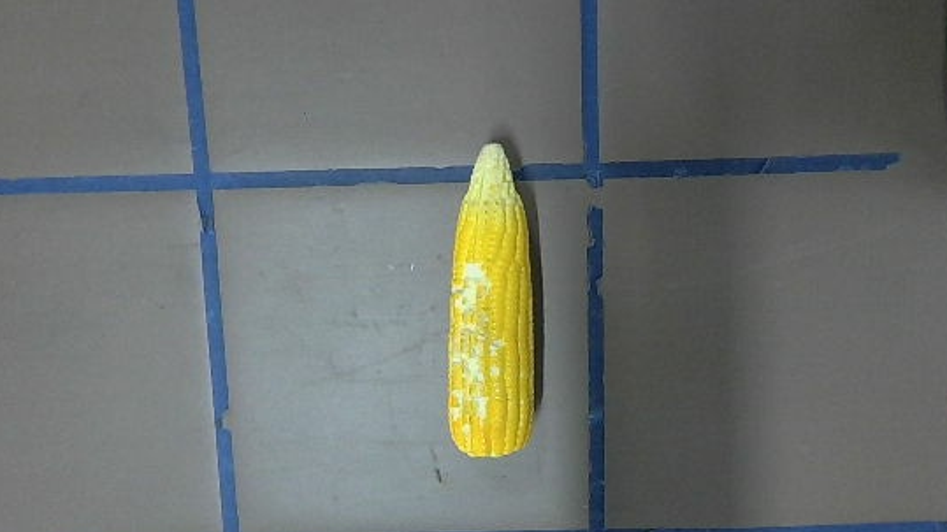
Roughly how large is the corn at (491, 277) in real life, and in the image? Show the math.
Physical span ≈ 18.1 cm
Endpoints: (491, 144), (491, 455)
Span in pixels = 455 - 144 = 311 px
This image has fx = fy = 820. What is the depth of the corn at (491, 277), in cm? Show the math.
Distance from the camera = focal length * physical span / span in pixels = 820 * 18.1 / 311 = 47.7 cm
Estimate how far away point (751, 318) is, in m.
0.514
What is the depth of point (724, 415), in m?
0.527
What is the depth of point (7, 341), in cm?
52.3
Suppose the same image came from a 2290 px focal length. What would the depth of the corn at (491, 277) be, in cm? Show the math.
Distance from the camera = focal length * physical span / span in pixels = 2290 * 18.1 / 311 = 133.3 cm
